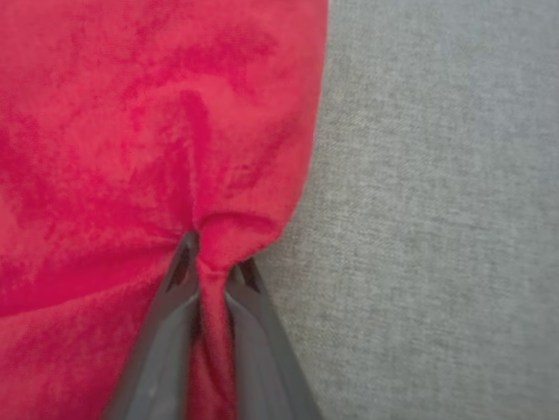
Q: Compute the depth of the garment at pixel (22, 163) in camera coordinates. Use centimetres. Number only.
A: 9.6
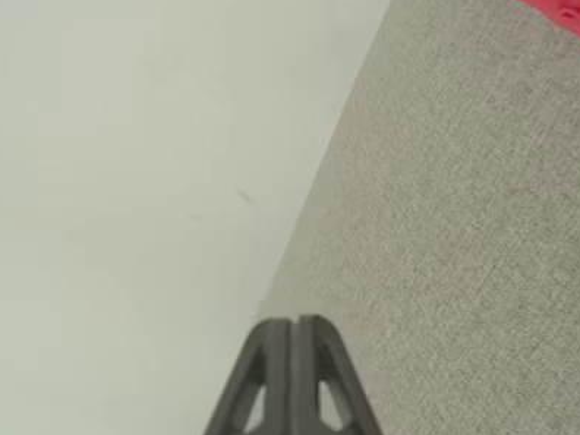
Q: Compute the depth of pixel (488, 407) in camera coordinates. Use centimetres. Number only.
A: 21.5
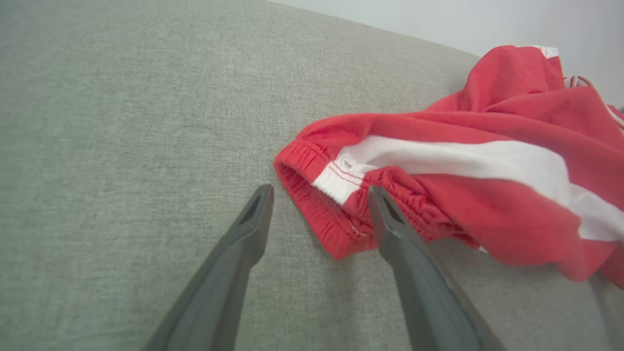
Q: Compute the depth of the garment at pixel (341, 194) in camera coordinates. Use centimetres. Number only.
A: 11.2
